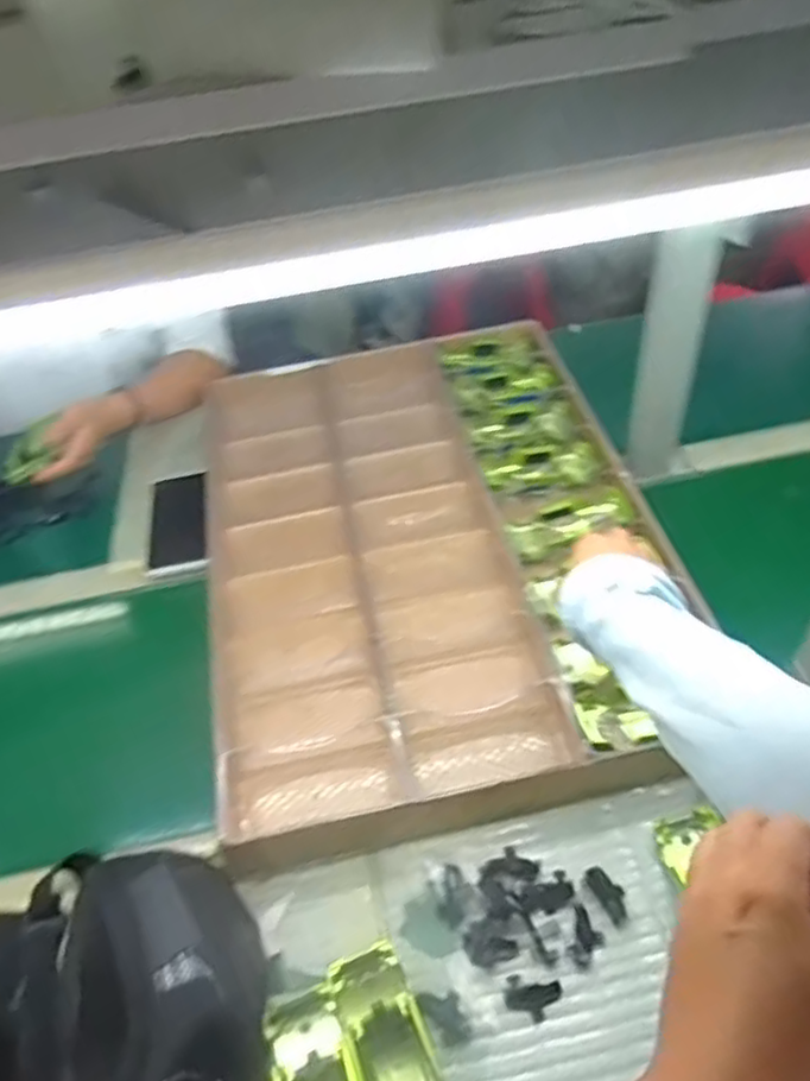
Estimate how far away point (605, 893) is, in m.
0.627
